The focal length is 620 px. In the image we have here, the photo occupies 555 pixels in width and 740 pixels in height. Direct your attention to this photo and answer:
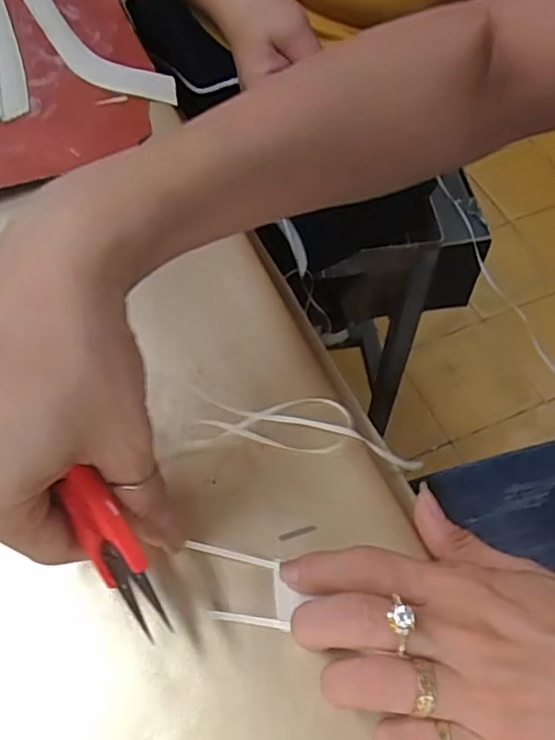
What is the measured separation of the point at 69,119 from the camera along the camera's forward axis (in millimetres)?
402

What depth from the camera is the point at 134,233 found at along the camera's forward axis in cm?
18.4

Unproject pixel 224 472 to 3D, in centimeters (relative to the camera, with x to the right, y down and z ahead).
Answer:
(-2.4, 4.7, 28.1)

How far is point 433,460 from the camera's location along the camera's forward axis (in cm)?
103.2

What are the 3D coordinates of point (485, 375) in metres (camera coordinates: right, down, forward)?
(0.386, 0.011, 1.157)

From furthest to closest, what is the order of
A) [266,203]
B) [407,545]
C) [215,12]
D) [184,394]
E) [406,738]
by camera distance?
1. [215,12]
2. [184,394]
3. [407,545]
4. [266,203]
5. [406,738]

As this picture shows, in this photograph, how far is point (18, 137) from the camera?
393mm

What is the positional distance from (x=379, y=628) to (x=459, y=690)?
33 mm

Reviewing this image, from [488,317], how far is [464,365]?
12.6 cm

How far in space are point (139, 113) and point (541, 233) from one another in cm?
113.1

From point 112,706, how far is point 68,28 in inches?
17.86

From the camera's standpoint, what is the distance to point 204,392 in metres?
0.302

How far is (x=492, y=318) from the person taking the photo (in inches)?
48.09

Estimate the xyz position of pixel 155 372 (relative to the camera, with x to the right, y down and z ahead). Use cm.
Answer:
(-6.1, 0.2, 30.8)

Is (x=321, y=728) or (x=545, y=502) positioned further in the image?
(x=545, y=502)

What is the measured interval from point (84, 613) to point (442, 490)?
270mm

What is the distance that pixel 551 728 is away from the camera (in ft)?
0.653

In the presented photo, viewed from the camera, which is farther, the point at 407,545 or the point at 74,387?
the point at 407,545

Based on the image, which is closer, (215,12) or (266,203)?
(266,203)

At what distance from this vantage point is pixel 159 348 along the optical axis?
0.314 meters

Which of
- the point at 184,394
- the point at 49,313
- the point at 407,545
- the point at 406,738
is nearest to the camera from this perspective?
the point at 49,313

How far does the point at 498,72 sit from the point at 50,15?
0.368 metres

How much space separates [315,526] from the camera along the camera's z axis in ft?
0.883
